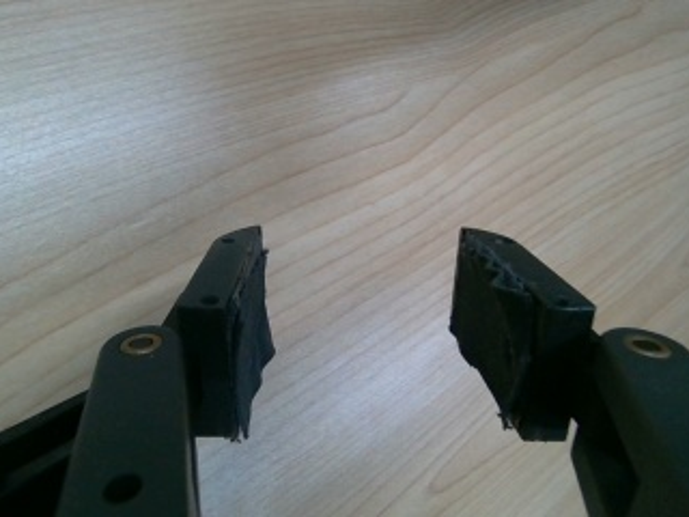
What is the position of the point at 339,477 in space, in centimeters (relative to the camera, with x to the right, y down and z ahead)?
(-0.2, 6.9, 14.7)

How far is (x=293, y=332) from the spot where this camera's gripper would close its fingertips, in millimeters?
39

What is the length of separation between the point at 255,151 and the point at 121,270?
0.050 metres

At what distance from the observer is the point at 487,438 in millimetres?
180

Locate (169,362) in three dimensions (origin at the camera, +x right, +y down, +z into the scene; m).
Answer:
(-0.025, 0.015, 0.066)

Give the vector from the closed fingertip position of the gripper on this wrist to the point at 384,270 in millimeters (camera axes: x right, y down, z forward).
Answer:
(10, 2, 45)

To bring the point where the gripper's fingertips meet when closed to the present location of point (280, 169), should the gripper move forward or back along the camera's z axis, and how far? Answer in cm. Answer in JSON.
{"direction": "forward", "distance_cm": 2.7}

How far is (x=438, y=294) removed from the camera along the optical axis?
16.8cm

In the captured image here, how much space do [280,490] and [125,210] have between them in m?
0.092

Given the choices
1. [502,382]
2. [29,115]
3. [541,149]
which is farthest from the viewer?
[541,149]

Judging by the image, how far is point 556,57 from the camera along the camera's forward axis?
202 millimetres

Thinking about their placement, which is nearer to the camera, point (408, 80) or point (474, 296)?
point (474, 296)

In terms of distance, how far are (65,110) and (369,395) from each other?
0.391ft

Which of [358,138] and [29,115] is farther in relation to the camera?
[358,138]

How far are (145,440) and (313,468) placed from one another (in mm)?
101

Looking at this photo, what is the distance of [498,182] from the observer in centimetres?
18.4

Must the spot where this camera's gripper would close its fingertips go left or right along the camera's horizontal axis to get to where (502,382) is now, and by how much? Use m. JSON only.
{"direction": "right", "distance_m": 0.025}

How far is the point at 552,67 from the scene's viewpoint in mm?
201

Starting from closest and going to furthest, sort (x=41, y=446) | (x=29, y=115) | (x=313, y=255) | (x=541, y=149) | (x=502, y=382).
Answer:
(x=41, y=446) < (x=502, y=382) < (x=29, y=115) < (x=313, y=255) < (x=541, y=149)

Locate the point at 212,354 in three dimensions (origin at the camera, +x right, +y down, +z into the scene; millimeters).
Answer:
(-21, 15, 74)

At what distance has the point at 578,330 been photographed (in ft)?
0.246

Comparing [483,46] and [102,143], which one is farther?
[483,46]

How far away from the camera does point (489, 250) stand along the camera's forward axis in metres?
0.093

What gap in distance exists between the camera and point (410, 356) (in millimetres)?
162

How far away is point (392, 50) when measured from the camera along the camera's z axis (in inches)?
6.28

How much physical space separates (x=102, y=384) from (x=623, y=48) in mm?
260
